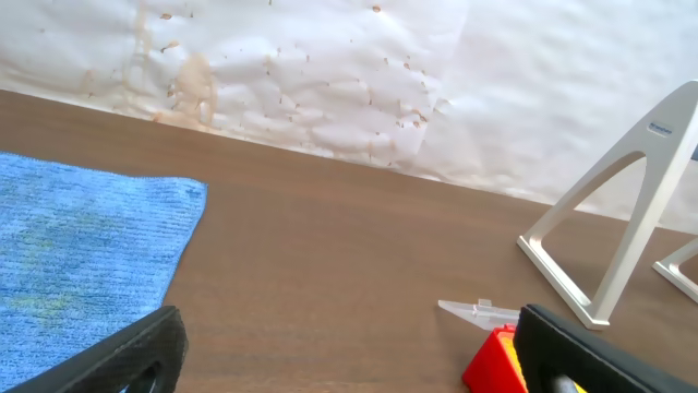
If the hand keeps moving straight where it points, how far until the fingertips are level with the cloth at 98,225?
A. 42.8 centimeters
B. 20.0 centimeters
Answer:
B. 20.0 centimeters
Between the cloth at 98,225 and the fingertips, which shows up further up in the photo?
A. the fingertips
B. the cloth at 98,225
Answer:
B. the cloth at 98,225
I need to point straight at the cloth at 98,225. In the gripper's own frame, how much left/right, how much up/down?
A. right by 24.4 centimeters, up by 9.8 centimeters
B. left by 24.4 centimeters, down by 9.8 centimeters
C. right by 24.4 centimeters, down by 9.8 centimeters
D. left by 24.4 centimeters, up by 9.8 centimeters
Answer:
B. left by 24.4 centimeters, down by 9.8 centimeters
